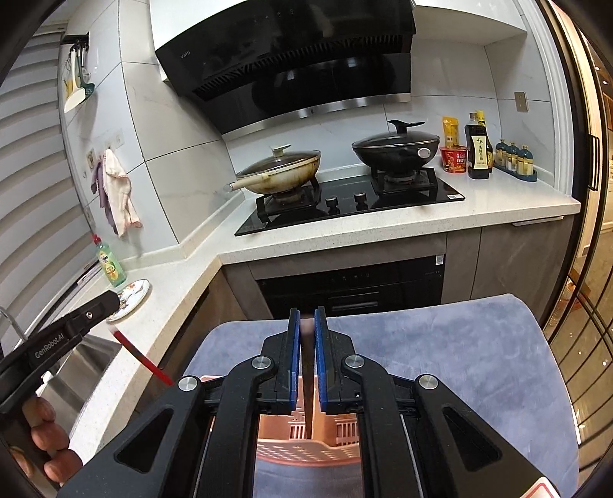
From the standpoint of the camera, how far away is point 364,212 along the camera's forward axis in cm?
67.3

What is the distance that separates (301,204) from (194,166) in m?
0.46

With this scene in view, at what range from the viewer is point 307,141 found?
1.02 m

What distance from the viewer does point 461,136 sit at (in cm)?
87.3

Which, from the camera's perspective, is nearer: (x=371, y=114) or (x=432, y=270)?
(x=432, y=270)

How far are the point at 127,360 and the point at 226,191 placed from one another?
86.1 cm

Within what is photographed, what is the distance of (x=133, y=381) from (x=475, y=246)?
908mm

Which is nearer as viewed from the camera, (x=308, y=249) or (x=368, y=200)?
(x=308, y=249)

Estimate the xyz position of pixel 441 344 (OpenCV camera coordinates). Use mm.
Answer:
(212, 139, 317)

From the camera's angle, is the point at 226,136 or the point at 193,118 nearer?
the point at 193,118

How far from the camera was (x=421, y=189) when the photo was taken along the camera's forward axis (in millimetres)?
709

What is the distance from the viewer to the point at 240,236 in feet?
2.50

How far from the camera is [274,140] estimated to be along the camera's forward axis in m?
1.03

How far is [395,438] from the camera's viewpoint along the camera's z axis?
0.129 feet

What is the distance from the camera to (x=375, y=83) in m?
0.75

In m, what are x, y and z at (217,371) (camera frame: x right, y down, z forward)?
(-0.174, 0.218, 0.395)

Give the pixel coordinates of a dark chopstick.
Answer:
[307,383]

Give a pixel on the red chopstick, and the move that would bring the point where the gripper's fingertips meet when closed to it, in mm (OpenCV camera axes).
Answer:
(141, 358), offset (-147, 53, 28)

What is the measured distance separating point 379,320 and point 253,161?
1.00 m
